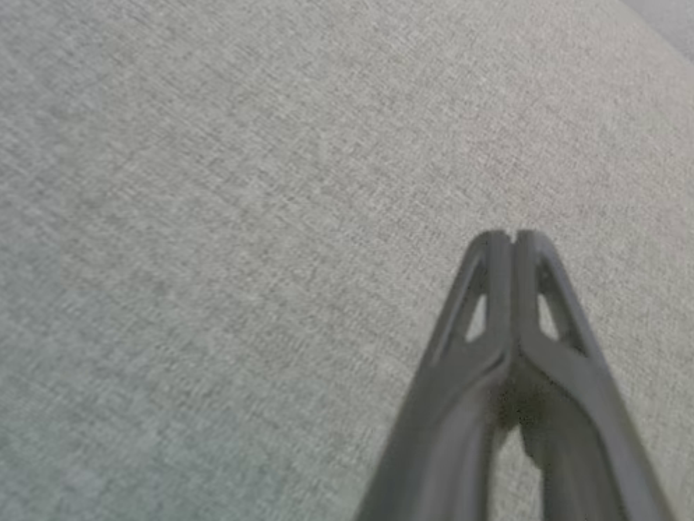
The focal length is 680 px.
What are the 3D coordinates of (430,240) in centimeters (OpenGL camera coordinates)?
(2.2, 0.5, -17.9)

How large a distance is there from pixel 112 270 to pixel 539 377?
96 millimetres

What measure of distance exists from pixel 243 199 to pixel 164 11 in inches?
2.23

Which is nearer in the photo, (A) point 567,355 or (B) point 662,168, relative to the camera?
(A) point 567,355

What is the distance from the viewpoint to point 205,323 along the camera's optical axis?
14.7 cm

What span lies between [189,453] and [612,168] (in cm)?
17.1

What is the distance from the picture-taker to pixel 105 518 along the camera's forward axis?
12.6cm

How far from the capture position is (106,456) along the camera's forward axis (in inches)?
5.13

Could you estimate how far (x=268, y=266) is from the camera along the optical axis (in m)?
0.16

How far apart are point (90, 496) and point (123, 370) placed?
0.85 inches

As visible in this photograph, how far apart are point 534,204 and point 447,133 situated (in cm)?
3.4

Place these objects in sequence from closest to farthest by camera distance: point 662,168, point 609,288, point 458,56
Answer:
point 609,288
point 458,56
point 662,168

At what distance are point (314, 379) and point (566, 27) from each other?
21.2cm

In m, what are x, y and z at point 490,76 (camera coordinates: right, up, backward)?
(0.049, 0.064, -0.230)

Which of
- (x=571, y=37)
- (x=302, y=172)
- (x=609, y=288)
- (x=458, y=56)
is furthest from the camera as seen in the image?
(x=571, y=37)

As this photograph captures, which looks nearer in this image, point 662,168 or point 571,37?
point 662,168

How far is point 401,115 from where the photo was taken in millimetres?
198

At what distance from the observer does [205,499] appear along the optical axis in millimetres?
133

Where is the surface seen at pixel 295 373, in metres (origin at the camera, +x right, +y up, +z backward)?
(-0.010, -0.023, -0.148)

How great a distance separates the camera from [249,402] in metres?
0.14

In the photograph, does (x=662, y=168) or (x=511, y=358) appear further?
(x=662, y=168)

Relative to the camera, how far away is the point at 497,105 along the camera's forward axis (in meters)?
0.22

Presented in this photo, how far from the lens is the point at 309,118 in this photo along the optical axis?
0.18 meters
